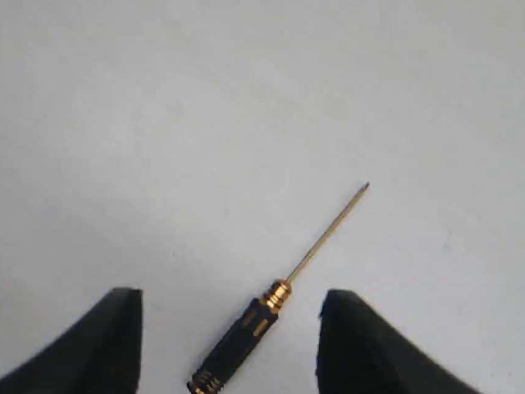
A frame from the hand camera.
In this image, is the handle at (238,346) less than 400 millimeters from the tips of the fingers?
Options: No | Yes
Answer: Yes
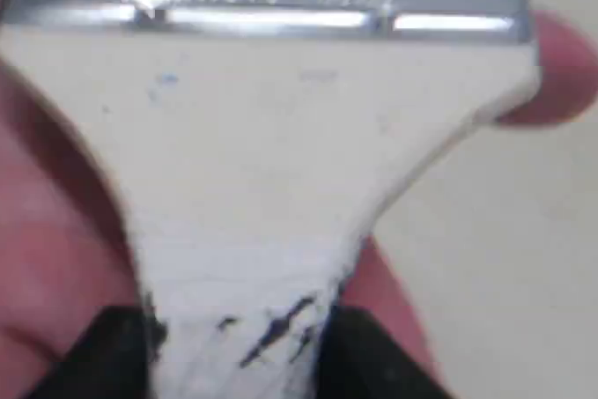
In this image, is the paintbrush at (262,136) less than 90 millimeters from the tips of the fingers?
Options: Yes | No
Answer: Yes
